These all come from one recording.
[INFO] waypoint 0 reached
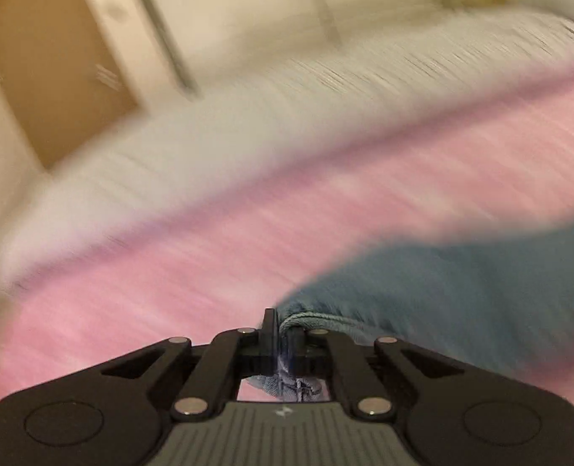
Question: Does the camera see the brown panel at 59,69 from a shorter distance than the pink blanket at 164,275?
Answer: No

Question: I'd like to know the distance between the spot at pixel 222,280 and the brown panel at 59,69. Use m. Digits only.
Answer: 1.923

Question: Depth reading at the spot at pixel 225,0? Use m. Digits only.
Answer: 1.325

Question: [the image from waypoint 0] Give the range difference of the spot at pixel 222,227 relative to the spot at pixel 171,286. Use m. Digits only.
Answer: 0.073

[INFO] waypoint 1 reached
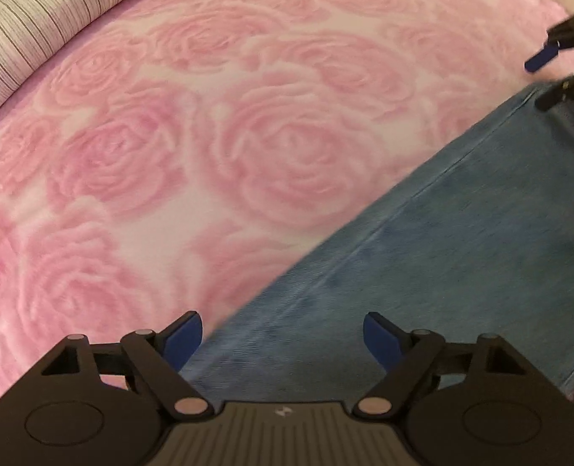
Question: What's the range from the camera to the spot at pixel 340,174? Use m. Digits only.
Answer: 0.217

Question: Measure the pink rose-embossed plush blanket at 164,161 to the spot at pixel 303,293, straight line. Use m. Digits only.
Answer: 0.139

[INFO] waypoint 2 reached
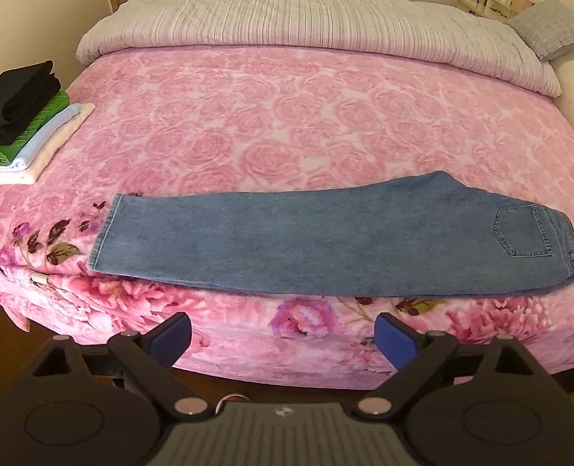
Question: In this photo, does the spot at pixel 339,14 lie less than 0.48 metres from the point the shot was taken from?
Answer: No

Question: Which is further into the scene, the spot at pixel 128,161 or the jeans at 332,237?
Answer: spot at pixel 128,161

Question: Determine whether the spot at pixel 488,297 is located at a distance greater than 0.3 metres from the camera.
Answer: Yes

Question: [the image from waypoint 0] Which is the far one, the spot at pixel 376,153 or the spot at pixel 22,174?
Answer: spot at pixel 22,174

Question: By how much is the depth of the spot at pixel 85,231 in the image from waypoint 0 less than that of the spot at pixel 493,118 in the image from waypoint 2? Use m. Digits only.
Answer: 0.228

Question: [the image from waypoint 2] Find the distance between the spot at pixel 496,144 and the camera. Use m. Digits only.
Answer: 0.690

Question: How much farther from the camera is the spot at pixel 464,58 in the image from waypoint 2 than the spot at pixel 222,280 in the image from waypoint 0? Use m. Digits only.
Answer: 0.471

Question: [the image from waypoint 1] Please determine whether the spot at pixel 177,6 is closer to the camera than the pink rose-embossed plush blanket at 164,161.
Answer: No

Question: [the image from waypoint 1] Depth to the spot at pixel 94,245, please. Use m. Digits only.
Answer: 0.196

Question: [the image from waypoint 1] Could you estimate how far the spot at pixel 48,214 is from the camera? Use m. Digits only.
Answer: 0.201

